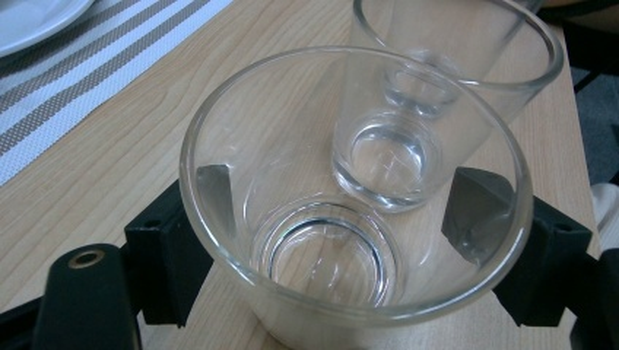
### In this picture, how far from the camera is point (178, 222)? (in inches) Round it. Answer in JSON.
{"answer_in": 3}

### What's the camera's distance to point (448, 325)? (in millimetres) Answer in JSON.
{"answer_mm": 131}

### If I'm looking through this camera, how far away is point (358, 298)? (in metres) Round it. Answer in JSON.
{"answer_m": 0.11}

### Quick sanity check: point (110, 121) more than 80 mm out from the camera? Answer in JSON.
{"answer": true}

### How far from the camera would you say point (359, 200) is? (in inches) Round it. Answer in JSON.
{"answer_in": 6}

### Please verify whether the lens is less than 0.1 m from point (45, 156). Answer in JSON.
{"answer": false}

